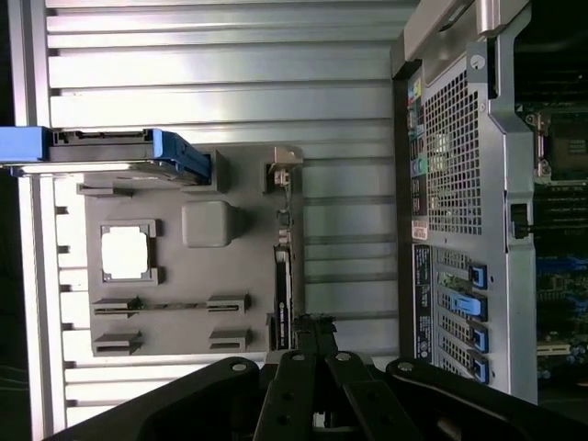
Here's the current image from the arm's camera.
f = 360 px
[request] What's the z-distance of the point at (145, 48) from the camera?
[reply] Measured from the camera, the point at (145, 48) is 0.366 meters away.
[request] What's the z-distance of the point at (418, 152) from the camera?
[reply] Measured from the camera, the point at (418, 152) is 0.332 meters away.
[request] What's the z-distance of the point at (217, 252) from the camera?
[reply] Measured from the camera, the point at (217, 252) is 0.365 meters away.
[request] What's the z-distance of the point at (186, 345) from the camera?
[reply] Measured from the camera, the point at (186, 345) is 0.365 meters away.
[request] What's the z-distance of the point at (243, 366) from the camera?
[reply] Measured from the camera, the point at (243, 366) is 0.101 meters away.
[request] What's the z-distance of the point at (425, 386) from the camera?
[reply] Measured from the camera, the point at (425, 386) is 0.093 meters away.
